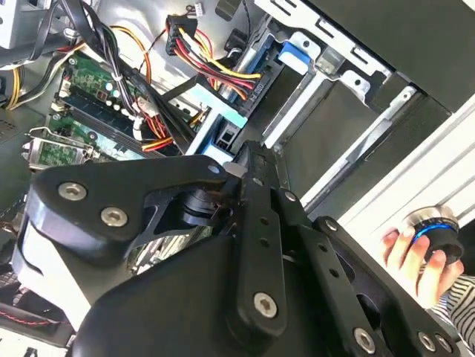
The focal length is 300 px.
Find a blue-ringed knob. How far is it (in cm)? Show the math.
Pixel: (439, 231)
Edges: (424, 206), (448, 264)
Size in the image = √((448 − 424)² + (264 − 206)²) = 63 px
Actual size ≈ 7.7 cm
Distance = focal length × actual size / size in the image = 300 × 7.7 / 63 = 36.7 cm
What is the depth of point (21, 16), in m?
0.207
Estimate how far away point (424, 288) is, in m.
0.376
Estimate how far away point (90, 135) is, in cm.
34.7
